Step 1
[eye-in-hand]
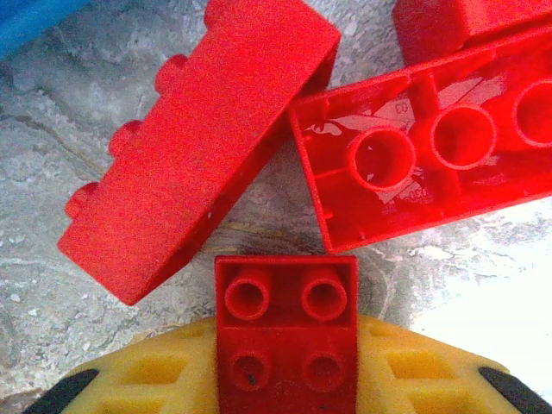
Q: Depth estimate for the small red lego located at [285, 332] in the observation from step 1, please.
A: 2.8 in.
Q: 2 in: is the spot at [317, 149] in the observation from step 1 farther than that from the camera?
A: Yes.
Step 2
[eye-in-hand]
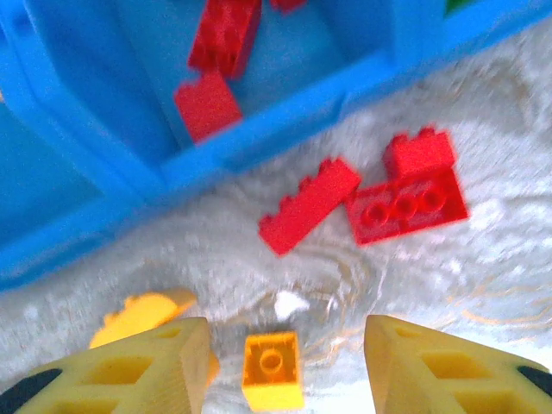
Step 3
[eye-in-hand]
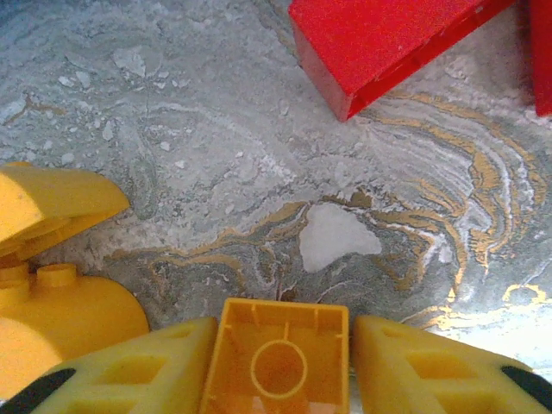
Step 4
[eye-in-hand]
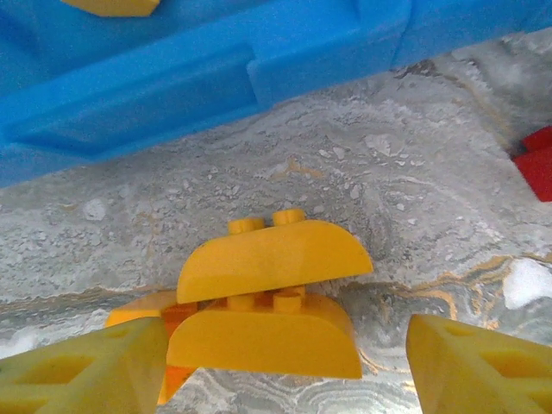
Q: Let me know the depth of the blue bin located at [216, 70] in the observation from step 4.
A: 3.4 in.
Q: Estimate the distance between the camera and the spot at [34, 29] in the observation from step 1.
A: 2.7 in.
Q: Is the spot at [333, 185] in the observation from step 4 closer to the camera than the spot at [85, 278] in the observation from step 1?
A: No.
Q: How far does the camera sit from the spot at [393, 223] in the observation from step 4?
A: 5.2 in.
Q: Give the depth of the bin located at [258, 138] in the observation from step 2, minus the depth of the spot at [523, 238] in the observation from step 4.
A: 1.8 in.
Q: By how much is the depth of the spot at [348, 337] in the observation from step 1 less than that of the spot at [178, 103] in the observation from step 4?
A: 1.1 in.
